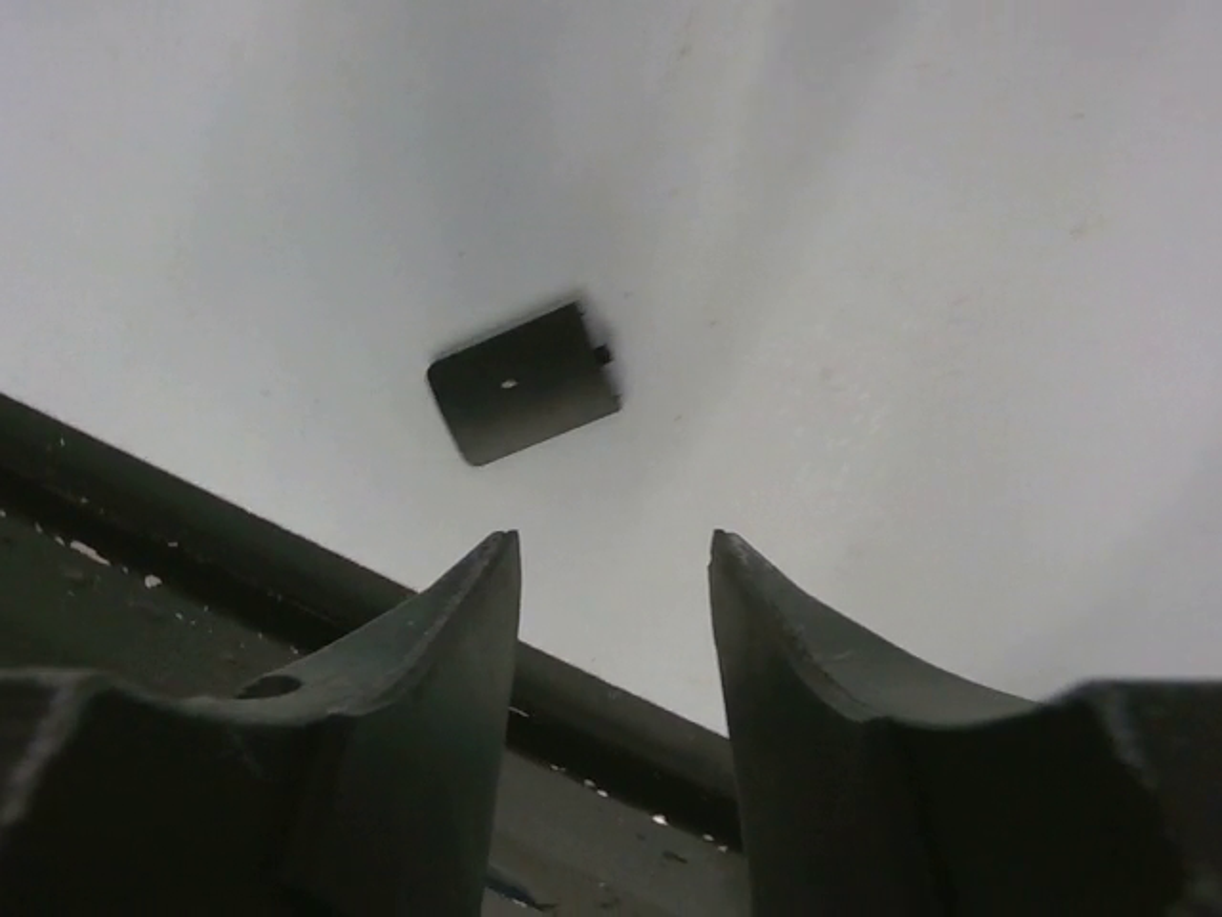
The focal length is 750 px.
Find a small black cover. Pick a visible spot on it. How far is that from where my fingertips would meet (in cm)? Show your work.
Where the fingertips would meet: pixel (613, 548), depth ≈ 14.9 cm
Small black cover: pixel (526, 383), depth ≈ 24.7 cm
Forward = object depth - fingertip depth = 24.7 - 14.9 = 9.8 cm
Right of the fingertips ≈ -3.0 cm
Down from the fingertips ≈ -4.3 cm
Distance = sqrt(forward^2 + right^2 + down^2) = sqrt(9.8^2 + (-3.0)^2 + (-4.3)^2) = 11.1 cm
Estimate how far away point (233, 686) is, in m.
0.282
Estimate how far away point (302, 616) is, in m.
0.282
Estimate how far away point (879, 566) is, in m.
0.260
